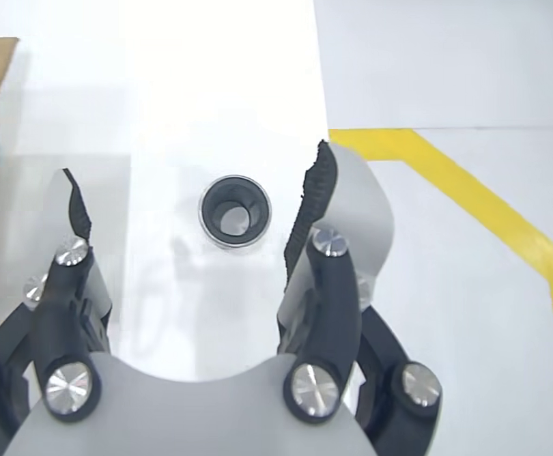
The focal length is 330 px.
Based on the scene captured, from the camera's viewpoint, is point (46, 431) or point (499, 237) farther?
point (499, 237)

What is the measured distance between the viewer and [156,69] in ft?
0.966

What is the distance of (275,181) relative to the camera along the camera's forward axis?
0.305 metres

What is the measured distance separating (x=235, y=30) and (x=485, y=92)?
1040mm

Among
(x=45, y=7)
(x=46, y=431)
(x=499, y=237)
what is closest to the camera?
(x=46, y=431)

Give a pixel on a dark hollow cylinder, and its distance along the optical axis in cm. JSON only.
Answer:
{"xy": [235, 212], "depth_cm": 29.7}

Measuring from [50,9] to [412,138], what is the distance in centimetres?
96.8

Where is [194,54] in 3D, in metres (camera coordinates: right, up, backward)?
(-0.082, 0.175, -0.302)

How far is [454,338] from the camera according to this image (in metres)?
0.955

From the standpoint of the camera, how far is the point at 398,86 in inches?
40.26

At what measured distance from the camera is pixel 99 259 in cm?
27.6

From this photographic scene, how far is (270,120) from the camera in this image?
30.9 centimetres

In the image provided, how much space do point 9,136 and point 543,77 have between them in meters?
1.456

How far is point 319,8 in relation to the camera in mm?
1022

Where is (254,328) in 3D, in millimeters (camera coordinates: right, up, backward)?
(-21, -84, -293)

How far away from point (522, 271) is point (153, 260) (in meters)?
1.047

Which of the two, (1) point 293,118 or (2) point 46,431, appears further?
(1) point 293,118

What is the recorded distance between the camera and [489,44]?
3.573ft

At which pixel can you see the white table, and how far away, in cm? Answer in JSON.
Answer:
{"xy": [204, 57], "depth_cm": 30.3}
